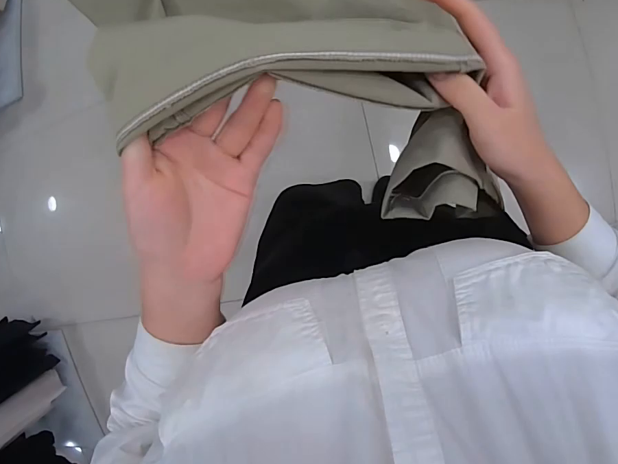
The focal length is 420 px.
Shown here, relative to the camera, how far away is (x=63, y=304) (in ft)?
5.571

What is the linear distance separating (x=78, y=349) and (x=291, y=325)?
1.870m

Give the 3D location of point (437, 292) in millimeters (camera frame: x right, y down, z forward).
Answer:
(65, 30, 204)

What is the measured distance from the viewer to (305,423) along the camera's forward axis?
17.1 centimetres

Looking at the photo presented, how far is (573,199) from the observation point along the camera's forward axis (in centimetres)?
25.1

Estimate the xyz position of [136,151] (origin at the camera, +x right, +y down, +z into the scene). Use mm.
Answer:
(-93, -43, 212)

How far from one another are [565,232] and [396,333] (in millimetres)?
158

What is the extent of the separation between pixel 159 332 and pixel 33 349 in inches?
63.04

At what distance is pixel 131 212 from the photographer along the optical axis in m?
0.219

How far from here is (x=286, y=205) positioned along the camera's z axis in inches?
30.94

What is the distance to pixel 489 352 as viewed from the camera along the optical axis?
0.169 m

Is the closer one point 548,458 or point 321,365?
point 548,458

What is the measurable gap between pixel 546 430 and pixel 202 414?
159 millimetres

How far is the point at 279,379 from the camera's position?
0.610ft

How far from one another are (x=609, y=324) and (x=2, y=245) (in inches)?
93.63

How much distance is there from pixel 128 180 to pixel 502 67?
0.218 m

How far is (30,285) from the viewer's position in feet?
5.933

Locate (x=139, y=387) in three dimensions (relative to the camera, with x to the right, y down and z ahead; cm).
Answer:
(-13.5, 12.2, 29.8)

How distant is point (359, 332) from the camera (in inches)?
7.90
